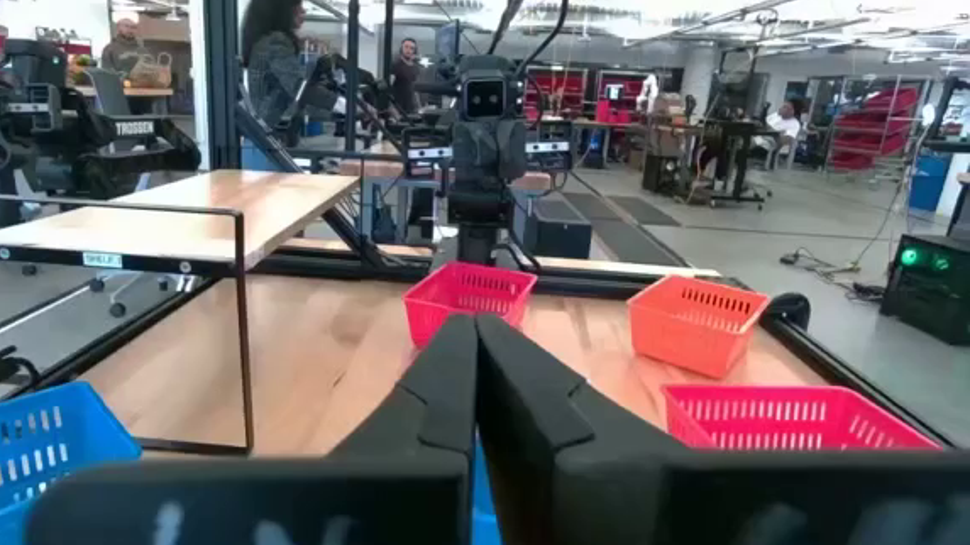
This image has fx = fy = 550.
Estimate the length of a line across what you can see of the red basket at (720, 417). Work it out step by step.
Real size ≈ 15.0 cm
Edge pixels: (667, 418), (892, 418)
Size in pixels = 892 − 667 = 225 px
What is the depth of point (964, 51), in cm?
406.8
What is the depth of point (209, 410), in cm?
45.3
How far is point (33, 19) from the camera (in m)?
3.510
